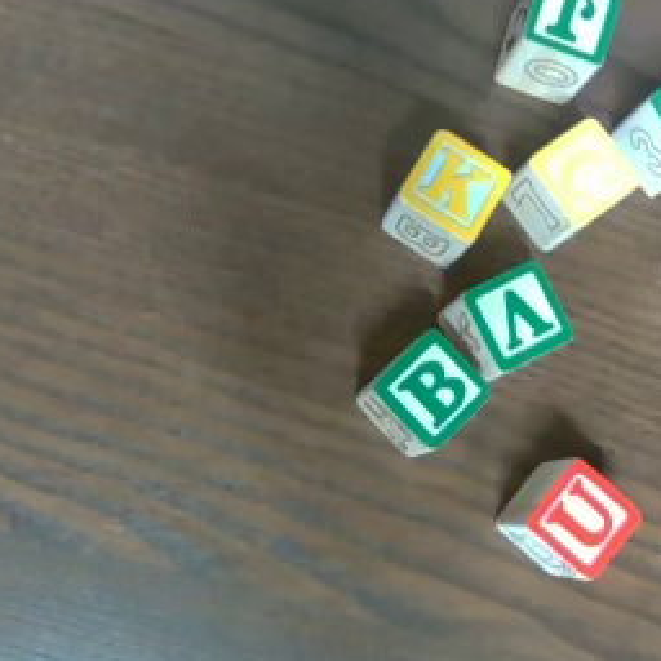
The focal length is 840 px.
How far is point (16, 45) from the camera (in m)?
0.30
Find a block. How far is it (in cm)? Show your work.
Pixel: (455, 187)
Opposite edges: (416, 249), (477, 150)
Size in pixels = √((477 - 416)² + (249 - 150)²) = 116 px
Real size ≈ 3.9 cm
Depth = focal length · real size / size in pixels = 840 · 3.9 / 116 = 28.2 cm
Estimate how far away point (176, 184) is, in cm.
30.5
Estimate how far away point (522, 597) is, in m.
0.30
